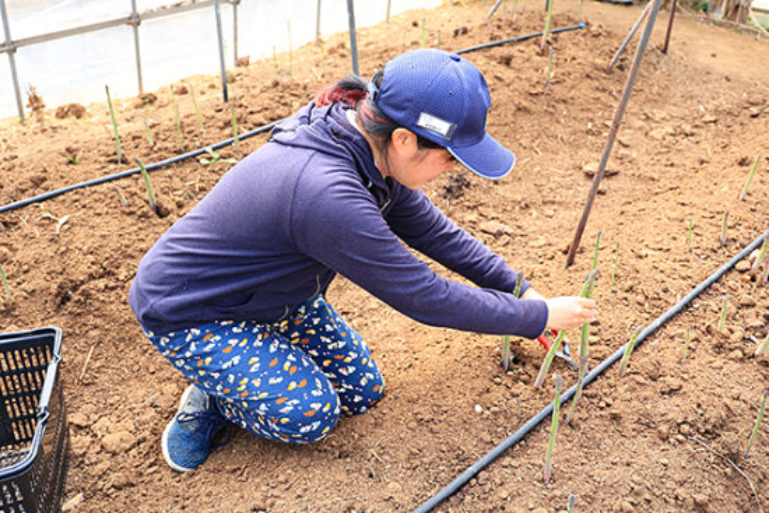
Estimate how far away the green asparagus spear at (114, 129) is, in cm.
315.7
